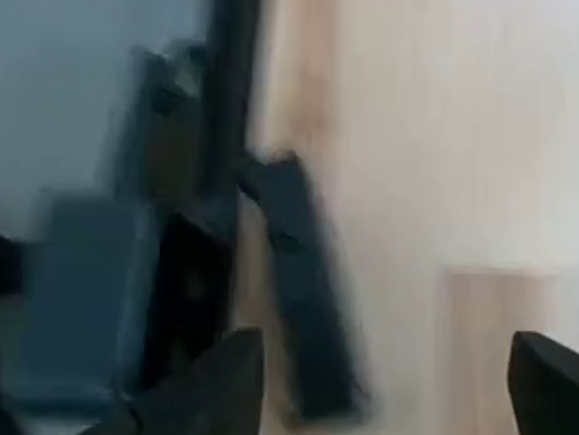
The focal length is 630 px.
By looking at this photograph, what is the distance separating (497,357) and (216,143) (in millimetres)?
98

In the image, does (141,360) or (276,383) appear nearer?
(141,360)

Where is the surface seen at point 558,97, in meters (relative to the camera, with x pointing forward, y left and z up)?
(0.169, -0.074, 0.033)

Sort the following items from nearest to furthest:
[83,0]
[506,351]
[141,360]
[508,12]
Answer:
[141,360] → [506,351] → [508,12] → [83,0]

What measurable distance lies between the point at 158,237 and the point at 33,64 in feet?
4.305

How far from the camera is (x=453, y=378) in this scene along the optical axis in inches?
5.85

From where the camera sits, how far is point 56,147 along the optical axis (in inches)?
48.13

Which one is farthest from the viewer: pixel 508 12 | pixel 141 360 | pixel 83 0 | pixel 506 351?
pixel 83 0

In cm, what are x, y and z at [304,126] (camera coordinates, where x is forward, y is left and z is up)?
(18.3, -0.5, 2.6)

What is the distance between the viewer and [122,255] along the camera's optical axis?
0.125m

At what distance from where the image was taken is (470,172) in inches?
6.57

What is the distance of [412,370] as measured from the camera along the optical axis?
0.151m

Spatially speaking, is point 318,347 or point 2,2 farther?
point 2,2

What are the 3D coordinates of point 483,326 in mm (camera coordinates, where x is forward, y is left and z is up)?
(152, -48, -27)

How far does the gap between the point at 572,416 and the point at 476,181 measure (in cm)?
9.3

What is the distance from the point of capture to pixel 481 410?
145mm

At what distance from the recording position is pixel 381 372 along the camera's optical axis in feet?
0.502

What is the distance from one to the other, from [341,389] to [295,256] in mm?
31

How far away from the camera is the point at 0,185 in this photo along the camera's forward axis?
3.993 ft

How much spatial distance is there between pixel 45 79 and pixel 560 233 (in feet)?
4.227

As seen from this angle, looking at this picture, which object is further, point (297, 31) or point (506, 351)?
point (297, 31)

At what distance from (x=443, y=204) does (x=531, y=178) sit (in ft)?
0.080

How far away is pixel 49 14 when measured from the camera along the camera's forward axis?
1351mm
